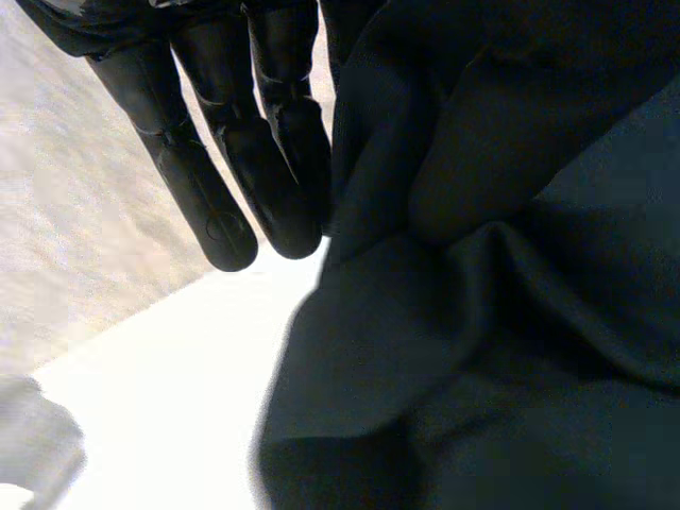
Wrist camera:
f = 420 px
depth from camera for point (129, 200)
(Unit: millimeters) Reply in plain English.
Answer: 600 millimeters or so.
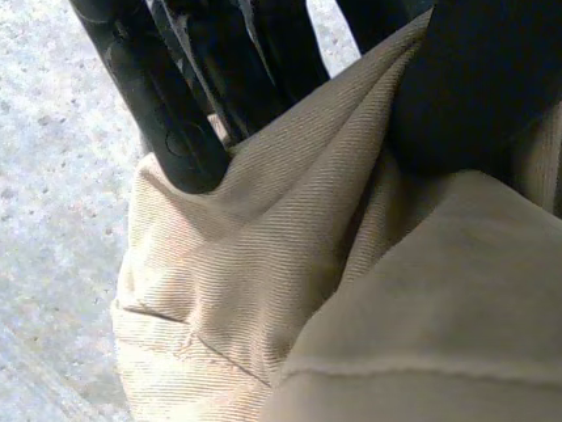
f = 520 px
depth from camera for point (62, 62)
(Unit: millimeters) Reply in plain English.
Answer: 719 millimeters or so.
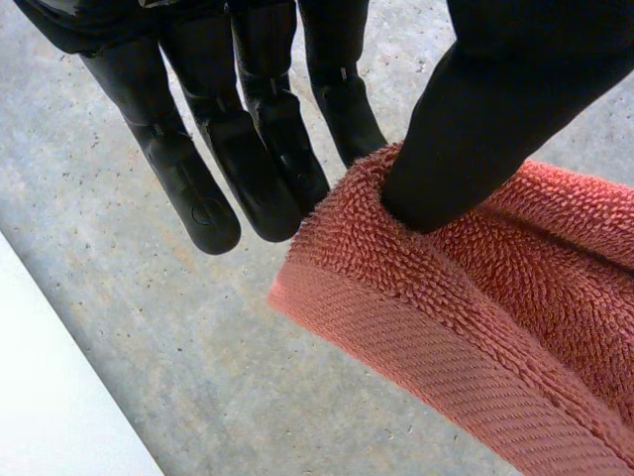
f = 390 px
depth from camera for point (187, 348)
(Unit: millimeters) Reply in plain English.
Answer: 615 millimeters or so.
